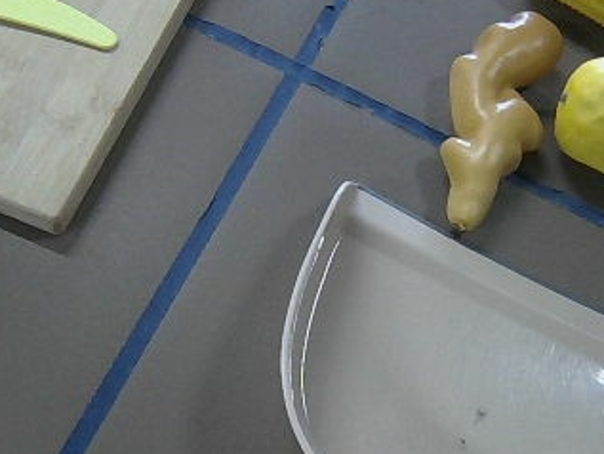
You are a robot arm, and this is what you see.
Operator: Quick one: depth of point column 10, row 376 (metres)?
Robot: around 0.403 m
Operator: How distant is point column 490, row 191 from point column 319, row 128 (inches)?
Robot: around 3.8 in
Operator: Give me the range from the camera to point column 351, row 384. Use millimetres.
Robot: around 419 mm
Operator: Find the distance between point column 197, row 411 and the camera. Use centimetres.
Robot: around 40.6 cm
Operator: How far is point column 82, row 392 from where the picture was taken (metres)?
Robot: around 0.404 m
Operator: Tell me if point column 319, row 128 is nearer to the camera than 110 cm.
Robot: yes
